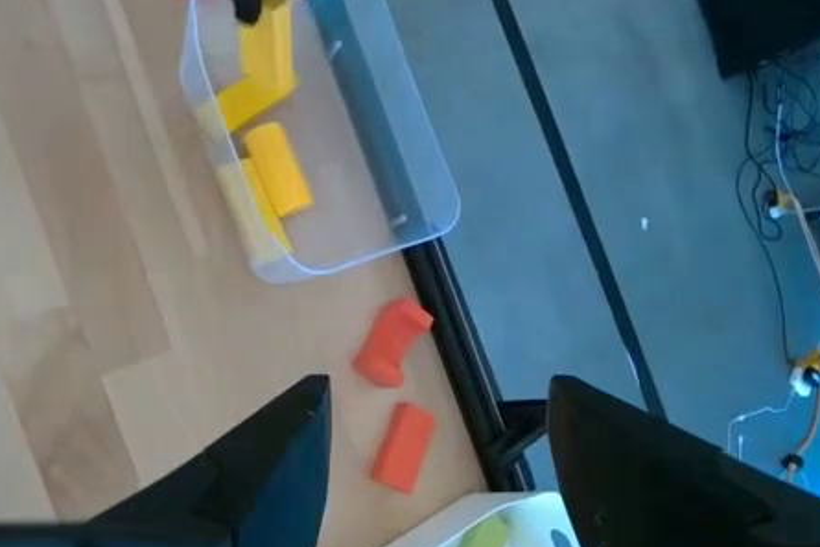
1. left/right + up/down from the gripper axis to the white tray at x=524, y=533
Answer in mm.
103 millimetres right, 264 millimetres down
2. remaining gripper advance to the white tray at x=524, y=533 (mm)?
272 millimetres
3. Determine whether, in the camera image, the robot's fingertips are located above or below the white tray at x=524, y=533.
above
